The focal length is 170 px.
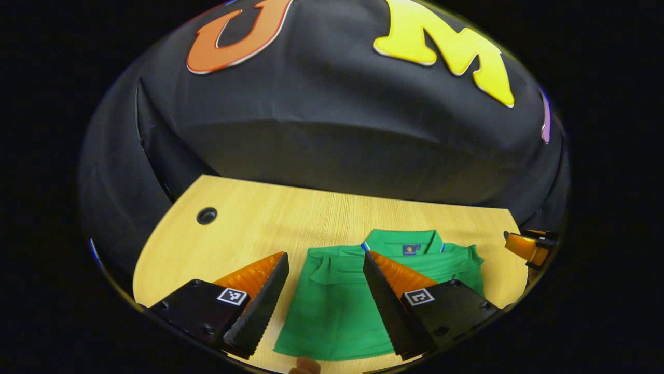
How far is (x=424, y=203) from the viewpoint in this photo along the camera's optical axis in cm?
35.0

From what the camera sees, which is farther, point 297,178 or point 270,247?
point 297,178

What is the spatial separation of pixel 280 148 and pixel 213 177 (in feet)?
0.790

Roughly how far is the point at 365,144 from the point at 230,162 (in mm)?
310

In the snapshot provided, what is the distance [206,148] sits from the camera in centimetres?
30.9

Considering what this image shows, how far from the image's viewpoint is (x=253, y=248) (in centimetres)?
24.3

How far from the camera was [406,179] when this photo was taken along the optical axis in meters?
0.321

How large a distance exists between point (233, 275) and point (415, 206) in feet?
1.213

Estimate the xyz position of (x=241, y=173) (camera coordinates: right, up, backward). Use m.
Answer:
(-0.219, 0.051, -0.366)

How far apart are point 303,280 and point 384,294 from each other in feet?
0.513

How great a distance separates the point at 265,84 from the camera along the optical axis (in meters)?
0.215

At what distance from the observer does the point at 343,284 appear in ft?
0.673

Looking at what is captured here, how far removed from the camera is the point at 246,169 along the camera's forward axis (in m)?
0.354

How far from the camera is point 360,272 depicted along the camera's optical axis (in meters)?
0.222

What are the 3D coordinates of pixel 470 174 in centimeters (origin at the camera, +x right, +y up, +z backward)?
(32.1, 4.3, -27.9)

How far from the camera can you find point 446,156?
0.857 feet

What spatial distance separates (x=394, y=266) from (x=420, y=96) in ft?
0.898

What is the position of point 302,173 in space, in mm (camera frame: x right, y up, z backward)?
(-59, 44, -345)

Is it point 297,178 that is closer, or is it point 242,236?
point 242,236

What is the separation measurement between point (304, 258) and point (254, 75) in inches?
14.53

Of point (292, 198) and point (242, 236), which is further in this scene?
point (292, 198)
